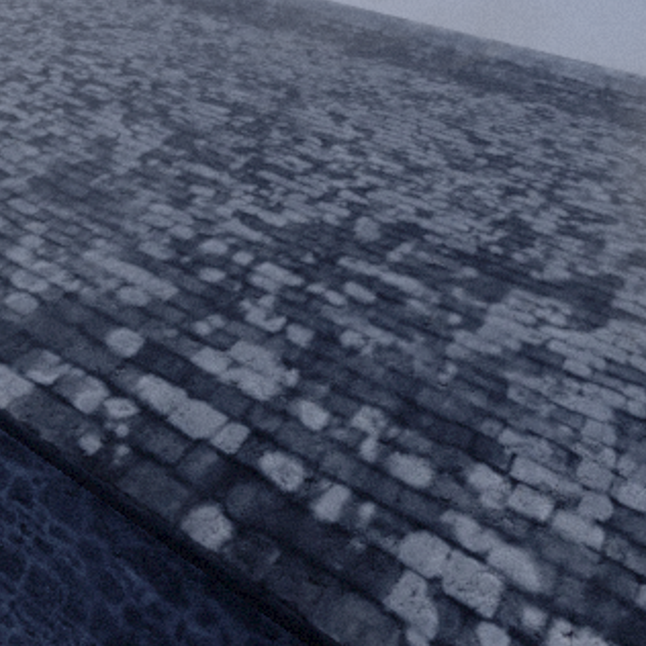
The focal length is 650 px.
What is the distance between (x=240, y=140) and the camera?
8.40 meters

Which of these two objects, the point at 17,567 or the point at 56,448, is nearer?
the point at 56,448

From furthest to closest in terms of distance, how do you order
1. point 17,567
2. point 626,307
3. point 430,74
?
point 430,74 > point 626,307 > point 17,567

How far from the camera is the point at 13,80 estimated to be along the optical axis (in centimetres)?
929

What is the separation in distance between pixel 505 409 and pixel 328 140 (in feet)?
15.2

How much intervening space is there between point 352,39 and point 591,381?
7785 millimetres

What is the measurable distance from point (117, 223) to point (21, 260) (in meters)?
1.05

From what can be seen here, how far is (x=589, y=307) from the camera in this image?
6.21 metres

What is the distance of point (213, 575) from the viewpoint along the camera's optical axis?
441 cm

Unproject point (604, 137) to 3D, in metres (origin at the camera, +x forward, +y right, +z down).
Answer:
(8.72, 3.74, -2.48)

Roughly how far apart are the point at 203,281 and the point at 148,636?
3.08 meters

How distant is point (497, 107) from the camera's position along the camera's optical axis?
9.32 metres

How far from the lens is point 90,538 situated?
16.4ft

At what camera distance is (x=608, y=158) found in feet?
27.3

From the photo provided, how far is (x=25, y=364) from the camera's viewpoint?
18.0 feet

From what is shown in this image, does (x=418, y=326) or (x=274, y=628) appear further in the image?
(x=418, y=326)

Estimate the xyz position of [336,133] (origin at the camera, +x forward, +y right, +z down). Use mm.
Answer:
(8592, 169, -2521)

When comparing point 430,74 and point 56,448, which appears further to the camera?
point 430,74

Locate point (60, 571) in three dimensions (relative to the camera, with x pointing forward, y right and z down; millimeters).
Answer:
(5110, -2046, 1920)

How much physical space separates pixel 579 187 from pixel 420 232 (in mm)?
2242

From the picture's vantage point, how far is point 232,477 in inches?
189

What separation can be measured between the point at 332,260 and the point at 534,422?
8.29ft

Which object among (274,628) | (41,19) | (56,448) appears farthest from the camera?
(41,19)
